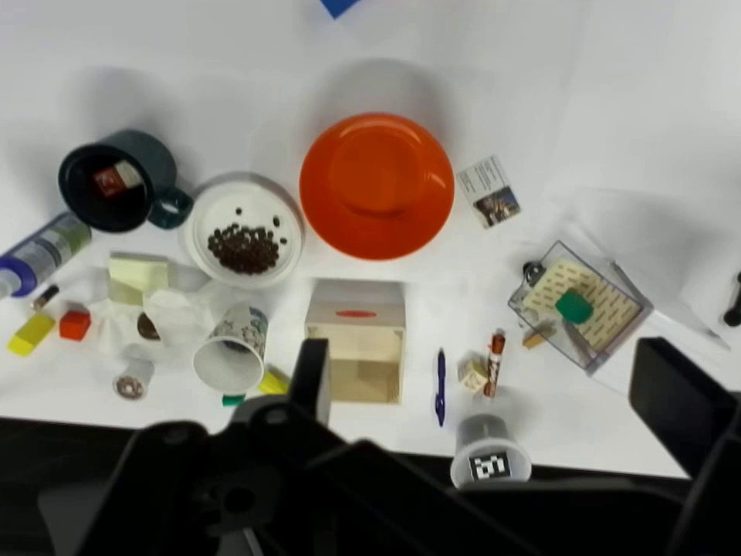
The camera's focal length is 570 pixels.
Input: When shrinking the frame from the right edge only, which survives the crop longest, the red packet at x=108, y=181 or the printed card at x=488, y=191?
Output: the red packet
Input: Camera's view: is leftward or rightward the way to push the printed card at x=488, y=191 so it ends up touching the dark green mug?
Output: leftward
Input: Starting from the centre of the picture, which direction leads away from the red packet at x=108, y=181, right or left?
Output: right
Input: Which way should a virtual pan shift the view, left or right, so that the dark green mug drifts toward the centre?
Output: left
